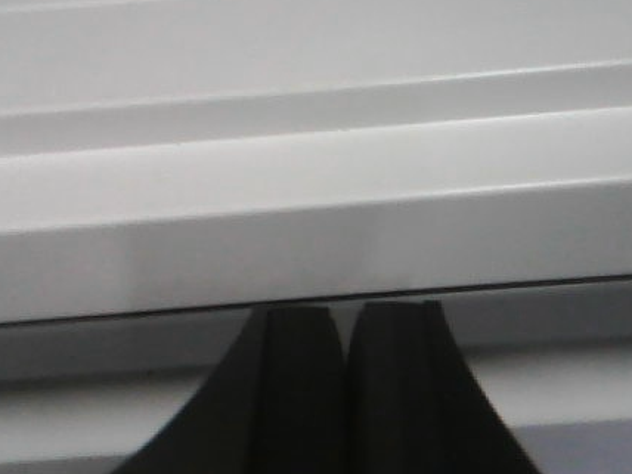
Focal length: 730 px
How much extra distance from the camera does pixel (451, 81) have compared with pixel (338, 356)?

Pixel (451, 81) is farther by 5.7cm.

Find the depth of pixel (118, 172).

Close to 14.9cm.

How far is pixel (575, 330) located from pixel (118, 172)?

Approximately 10.1cm.

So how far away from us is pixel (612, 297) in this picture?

I'd say 15.1cm.

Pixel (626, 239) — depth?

Pixel (626, 239) sits about 14.1cm away.

